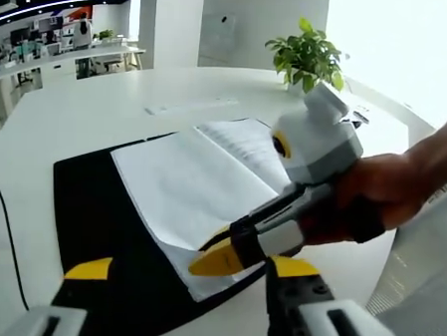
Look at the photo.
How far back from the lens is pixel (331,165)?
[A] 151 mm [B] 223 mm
[A] 151 mm
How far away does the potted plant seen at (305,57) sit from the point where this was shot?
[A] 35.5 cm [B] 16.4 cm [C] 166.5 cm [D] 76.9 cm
[D] 76.9 cm
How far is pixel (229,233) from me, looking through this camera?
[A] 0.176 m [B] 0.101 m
[A] 0.176 m
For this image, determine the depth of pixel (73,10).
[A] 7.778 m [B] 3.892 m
[B] 3.892 m
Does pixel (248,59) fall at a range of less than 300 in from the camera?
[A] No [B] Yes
[B] Yes
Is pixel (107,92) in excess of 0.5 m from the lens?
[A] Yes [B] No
[A] Yes
